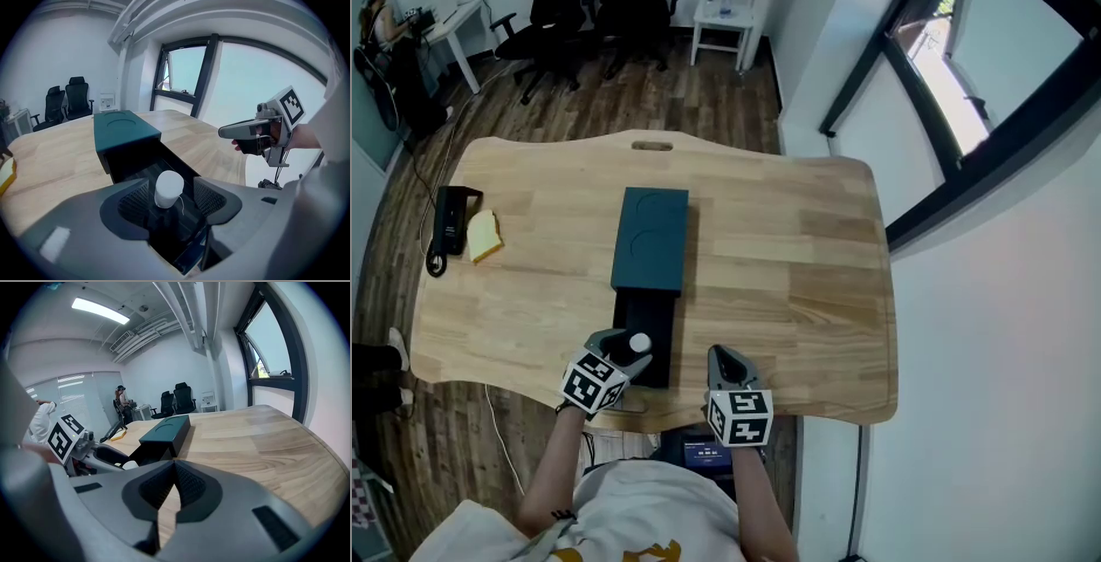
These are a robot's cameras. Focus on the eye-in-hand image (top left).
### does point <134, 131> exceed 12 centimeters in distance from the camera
yes

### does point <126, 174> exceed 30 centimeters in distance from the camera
no

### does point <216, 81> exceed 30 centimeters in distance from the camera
yes

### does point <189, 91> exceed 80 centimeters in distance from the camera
yes

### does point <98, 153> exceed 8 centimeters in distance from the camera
yes

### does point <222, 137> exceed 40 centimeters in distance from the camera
no

